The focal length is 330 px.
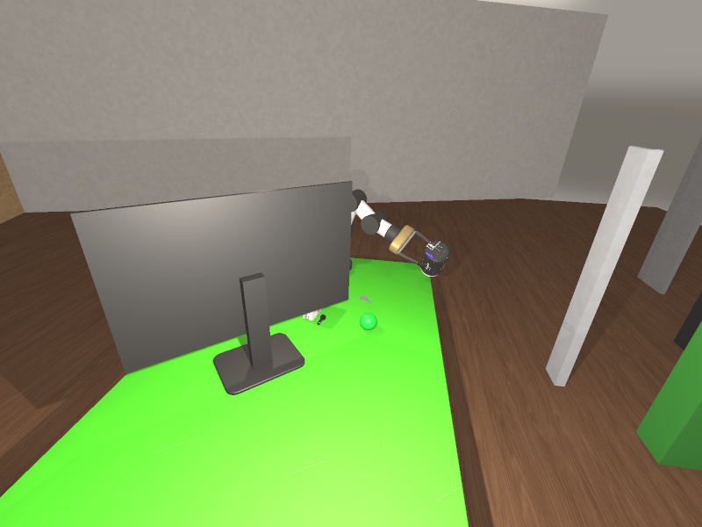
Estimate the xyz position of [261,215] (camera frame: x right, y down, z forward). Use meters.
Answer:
(-0.210, -0.112, 0.776)

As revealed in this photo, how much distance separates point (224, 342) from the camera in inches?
39.79

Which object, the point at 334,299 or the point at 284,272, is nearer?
the point at 284,272

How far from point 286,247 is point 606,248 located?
1407 millimetres

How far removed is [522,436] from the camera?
4.888ft

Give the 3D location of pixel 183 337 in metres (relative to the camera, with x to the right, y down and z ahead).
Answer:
(-0.393, 0.174, 0.782)

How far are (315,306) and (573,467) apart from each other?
1306 millimetres

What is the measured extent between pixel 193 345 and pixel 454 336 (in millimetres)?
1703

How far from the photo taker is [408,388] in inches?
34.31

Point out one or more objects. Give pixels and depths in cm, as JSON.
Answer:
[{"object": "monitor", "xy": [219, 274], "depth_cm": 77.3}, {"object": "jar", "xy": [434, 257], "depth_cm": 117.0}, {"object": "ball", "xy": [368, 321], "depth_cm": 105.9}]

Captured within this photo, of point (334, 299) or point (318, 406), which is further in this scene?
point (334, 299)

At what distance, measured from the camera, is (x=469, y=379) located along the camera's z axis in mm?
1797

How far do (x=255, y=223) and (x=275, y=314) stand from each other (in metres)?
0.265

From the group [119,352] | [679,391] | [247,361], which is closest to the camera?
[119,352]

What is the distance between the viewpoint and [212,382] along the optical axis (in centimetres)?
86.9

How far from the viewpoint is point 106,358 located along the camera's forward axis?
6.057ft

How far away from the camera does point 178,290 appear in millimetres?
733

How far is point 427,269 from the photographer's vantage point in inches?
49.02
